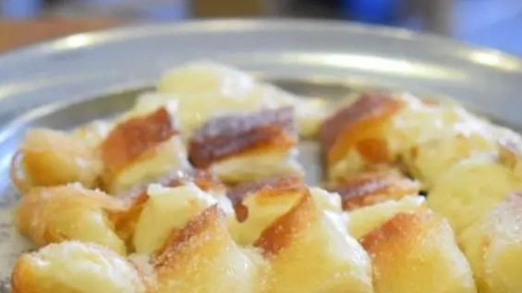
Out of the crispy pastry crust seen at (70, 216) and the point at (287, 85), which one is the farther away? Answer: The more distant is the point at (287, 85).
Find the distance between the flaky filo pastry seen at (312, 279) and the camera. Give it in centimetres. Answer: Roughly 51.2 cm from the viewpoint.
